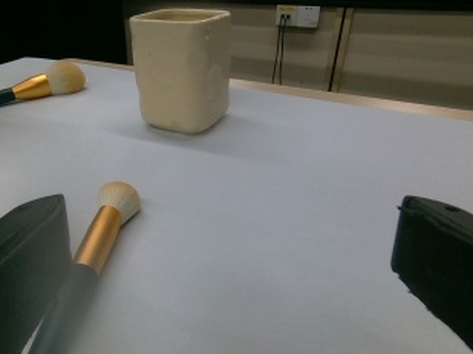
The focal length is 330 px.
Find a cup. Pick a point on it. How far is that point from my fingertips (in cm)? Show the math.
Where the fingertips would meet: at (226, 202), depth ≈ 11.2 cm
Cup: at (179, 36), depth ≈ 28.8 cm
Ahead = object depth − fingertip depth = 28.8 − 11.2 = 17.6 cm
Right of the fingertips ≈ -2.6 cm
Down from the fingertips ≈ -13.4 cm
Total distance = √(ahead² + right² + down²) = √(17.6² + (-2.6)² + (-13.4)²) = 22.3 cm
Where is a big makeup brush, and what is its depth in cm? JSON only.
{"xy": [61, 80], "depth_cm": 45.0}
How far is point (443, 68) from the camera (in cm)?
124.9
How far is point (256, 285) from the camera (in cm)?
18.6
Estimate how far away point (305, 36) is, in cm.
139.5
